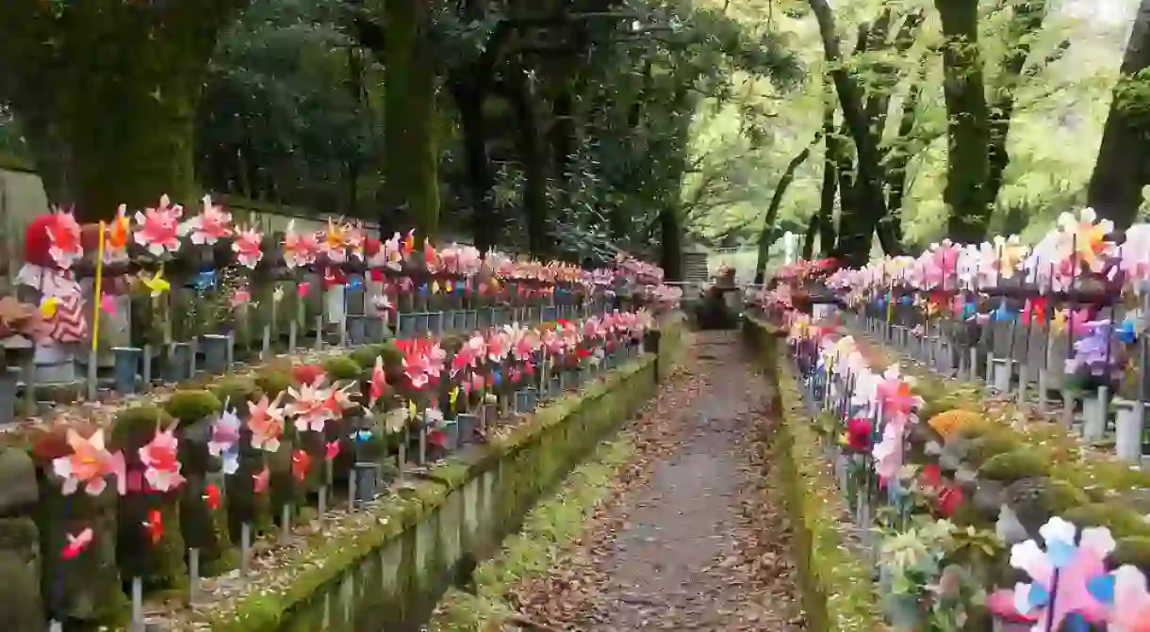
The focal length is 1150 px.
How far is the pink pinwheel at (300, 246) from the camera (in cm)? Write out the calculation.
Endpoints: (294, 219), (294, 268)
True size ~ 24.2 cm
Size in pixels = 268 - 219 = 49 px
Distance from the camera = focal length * true size / size in pixels = 1150 * 24.2 / 49 = 568.0 cm
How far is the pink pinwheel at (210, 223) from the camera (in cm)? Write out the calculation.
Endpoints: (222, 208), (192, 243)
True size ~ 18.5 cm
Size in pixels = sqrt((222 - 192)**2 + (243 - 208)**2) = 46 px
Distance from the camera = focal length * true size / size in pixels = 1150 * 18.5 / 46 = 462.5 cm
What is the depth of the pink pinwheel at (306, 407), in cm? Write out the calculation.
Endpoints: (320, 375), (320, 431)
True size ~ 20.8 cm
Size in pixels = 431 - 375 = 56 px
Distance from the camera = focal length * true size / size in pixels = 1150 * 20.8 / 56 = 427.1 cm
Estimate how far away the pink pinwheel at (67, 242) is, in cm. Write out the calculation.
Endpoints: (60, 208), (65, 269)
True size ~ 21.6 cm
Size in pixels = sqrt((65 - 60)**2 + (269 - 208)**2) = 61 px
Distance from the camera = focal length * true size / size in pixels = 1150 * 21.6 / 61 = 407.2 cm
